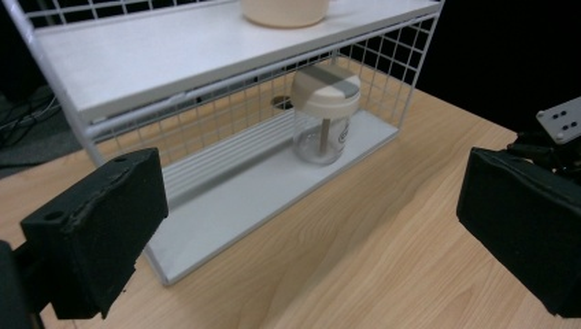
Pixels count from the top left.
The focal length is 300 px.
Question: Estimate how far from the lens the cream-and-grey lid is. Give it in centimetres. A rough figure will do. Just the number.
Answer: 33

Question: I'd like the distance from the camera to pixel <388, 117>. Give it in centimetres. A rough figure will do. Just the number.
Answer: 52

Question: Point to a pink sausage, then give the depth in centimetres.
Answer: No pink sausage visible

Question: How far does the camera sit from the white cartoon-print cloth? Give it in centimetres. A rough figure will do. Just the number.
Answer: White cartoon-print cloth not found

